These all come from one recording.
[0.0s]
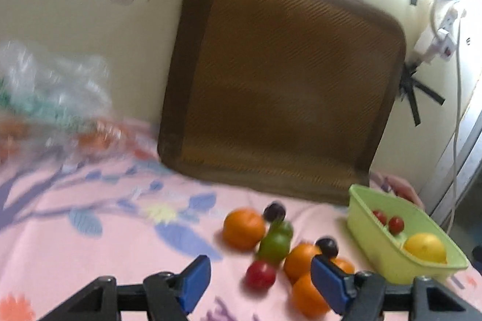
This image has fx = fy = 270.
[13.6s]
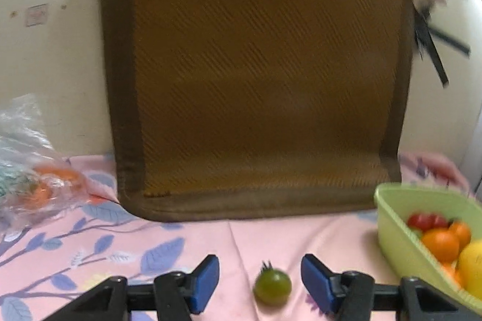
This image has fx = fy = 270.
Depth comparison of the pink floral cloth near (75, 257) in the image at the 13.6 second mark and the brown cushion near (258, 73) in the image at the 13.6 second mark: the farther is the brown cushion.
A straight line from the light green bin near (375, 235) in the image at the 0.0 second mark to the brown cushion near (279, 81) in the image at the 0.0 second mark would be 0.26 m long.
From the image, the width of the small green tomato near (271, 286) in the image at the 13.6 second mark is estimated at 0.03 m.
